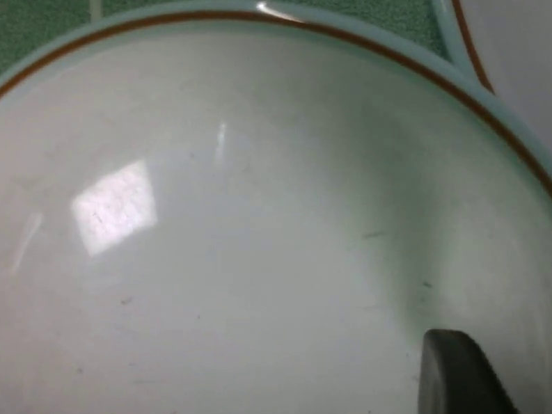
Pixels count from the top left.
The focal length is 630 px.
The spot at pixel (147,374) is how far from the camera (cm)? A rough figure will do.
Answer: 14
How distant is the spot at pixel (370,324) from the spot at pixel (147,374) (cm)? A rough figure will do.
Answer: 5
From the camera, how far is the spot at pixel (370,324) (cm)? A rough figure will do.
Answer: 14
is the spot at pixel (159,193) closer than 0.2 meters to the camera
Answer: Yes
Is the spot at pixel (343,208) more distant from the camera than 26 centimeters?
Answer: No
